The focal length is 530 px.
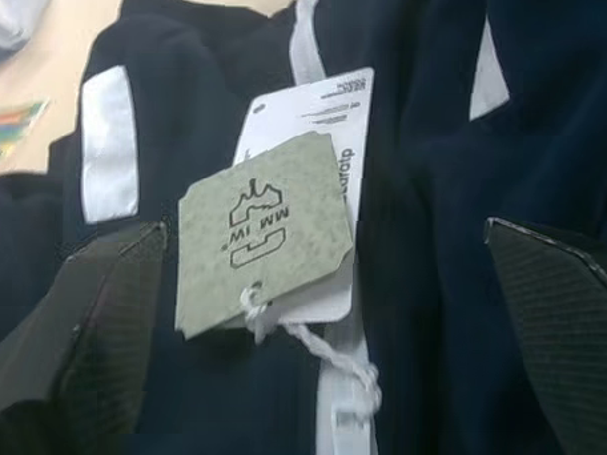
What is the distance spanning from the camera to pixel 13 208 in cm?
23.8

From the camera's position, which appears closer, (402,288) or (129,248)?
(129,248)

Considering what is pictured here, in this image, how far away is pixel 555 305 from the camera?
0.270 ft

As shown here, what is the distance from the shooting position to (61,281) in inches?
2.77

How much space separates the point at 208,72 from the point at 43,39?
279 millimetres

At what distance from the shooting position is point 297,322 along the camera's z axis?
0.147 metres

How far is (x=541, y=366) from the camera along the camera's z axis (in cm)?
8.6

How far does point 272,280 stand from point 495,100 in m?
0.079

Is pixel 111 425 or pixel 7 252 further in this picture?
pixel 7 252

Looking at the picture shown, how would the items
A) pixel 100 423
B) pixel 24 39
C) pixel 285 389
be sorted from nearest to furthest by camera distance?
pixel 100 423
pixel 285 389
pixel 24 39

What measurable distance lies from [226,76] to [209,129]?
4.1 cm

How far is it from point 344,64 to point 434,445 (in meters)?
0.134

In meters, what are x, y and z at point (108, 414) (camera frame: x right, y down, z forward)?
(-0.025, 0.024, 0.067)

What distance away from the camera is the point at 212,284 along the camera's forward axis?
0.521 feet

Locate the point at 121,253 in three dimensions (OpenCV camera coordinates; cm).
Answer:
(-2.7, 0.4, 7.6)

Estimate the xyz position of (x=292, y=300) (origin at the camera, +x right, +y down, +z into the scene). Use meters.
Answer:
(-0.003, 0.020, 0.150)

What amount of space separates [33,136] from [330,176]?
10.73 inches

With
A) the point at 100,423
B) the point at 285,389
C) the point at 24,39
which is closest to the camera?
the point at 100,423

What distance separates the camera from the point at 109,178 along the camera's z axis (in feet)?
0.744

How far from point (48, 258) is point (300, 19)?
154mm

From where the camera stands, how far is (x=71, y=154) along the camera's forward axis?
247mm

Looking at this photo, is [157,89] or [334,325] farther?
[157,89]

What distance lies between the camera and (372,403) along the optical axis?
13.1 centimetres
